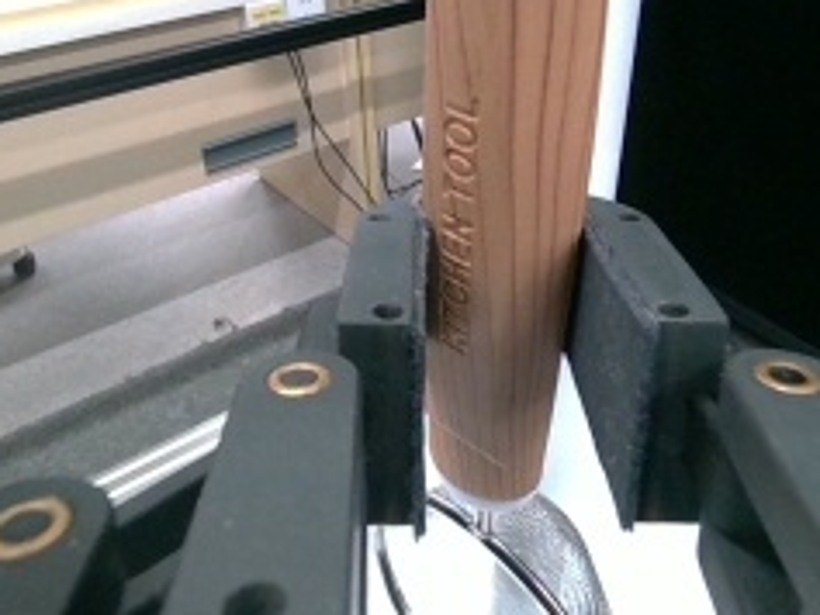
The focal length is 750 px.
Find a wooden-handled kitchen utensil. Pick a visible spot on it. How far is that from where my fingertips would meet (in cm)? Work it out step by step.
Where the fingertips would meet: at (482, 267), depth ≈ 11.4 cm
Wooden-handled kitchen utensil: at (506, 150), depth ≈ 8.8 cm
Ahead = object depth - fingertip depth = 8.8 - 11.4 = -2.6 cm
Right of the fingertips ≈ 0.1 cm
Down from the fingertips ≈ -1.5 cm
Straight-line distance = √(ahead² + right² + down²) = √((-2.6)² + 0.1² + (-1.5)²) = 3.0 cm
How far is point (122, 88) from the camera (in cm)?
108.5
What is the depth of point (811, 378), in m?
0.070
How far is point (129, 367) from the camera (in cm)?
166.7
